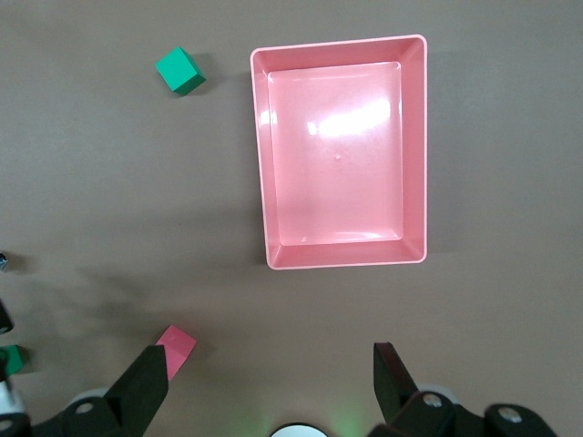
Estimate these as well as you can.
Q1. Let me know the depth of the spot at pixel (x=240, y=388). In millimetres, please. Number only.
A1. 710

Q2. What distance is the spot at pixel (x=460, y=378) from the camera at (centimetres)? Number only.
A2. 67.4

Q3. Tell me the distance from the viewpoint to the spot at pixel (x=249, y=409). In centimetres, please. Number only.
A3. 71.9

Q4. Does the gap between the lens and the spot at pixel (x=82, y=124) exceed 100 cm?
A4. no

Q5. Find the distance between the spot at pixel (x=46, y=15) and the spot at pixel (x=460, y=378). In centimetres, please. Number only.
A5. 98.1

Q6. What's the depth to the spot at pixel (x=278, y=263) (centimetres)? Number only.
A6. 56.0

